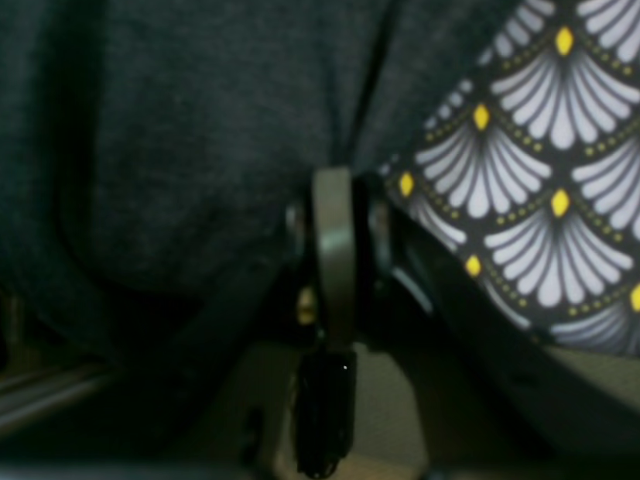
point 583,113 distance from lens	10 centimeters
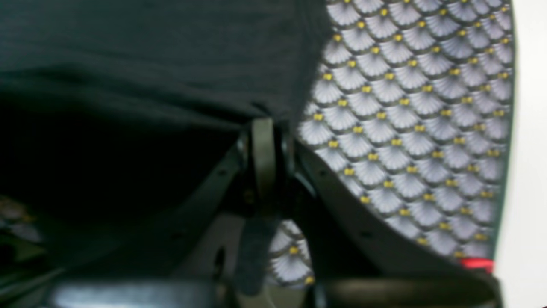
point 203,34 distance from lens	20 centimeters
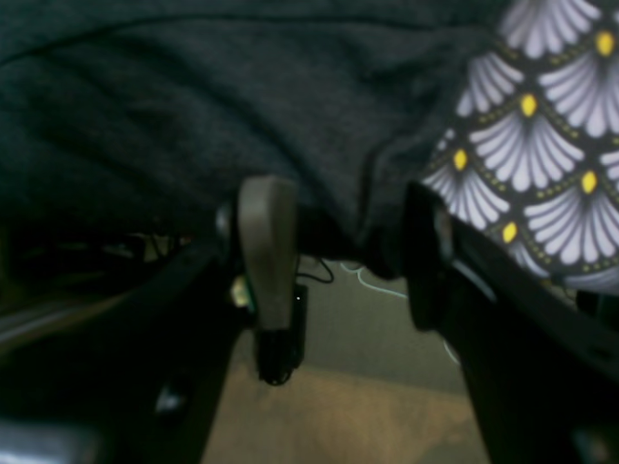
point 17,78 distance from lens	14 centimeters
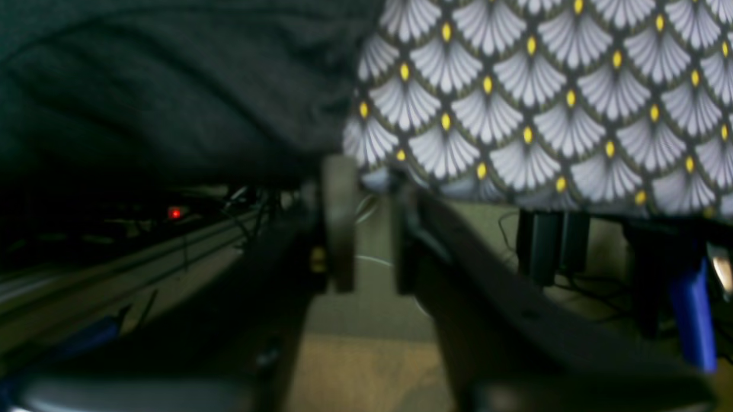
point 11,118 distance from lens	15 centimeters
